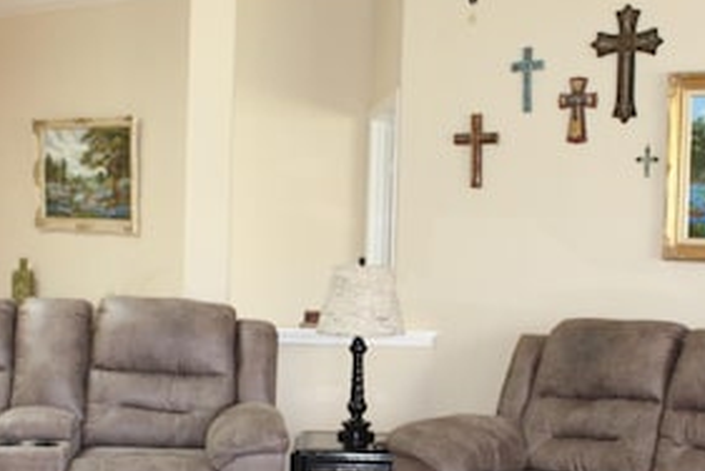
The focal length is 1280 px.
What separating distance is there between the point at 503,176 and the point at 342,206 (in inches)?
64.1

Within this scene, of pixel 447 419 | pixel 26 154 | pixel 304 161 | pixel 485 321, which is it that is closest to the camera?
pixel 447 419

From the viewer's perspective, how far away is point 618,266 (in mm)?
5327

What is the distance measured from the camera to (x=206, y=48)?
5748 mm

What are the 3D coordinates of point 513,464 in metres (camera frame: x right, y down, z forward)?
(0.60, 0.86, 4.75)

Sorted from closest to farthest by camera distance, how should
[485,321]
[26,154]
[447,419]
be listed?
[447,419] → [485,321] → [26,154]

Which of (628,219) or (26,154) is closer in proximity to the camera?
(628,219)

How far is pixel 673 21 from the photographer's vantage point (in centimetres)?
523

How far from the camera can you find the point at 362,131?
7103 mm

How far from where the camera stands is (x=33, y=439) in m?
4.70

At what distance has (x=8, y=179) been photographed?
8.49 meters

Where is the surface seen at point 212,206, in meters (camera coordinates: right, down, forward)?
(-0.61, -0.12, 5.69)

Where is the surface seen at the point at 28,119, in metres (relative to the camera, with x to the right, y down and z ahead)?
(-2.06, -0.74, 8.36)

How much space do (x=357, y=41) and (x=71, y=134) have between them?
206cm

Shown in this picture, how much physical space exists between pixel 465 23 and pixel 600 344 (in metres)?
1.66

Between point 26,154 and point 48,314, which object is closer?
point 48,314

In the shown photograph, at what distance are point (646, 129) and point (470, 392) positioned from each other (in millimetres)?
1378

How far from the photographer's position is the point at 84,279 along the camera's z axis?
8.03 metres

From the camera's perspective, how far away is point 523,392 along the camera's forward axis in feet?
16.5

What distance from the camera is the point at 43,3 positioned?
8260 mm

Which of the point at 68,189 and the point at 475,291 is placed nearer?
the point at 475,291

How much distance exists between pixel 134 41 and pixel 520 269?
3292 millimetres

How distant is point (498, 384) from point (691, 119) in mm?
1407
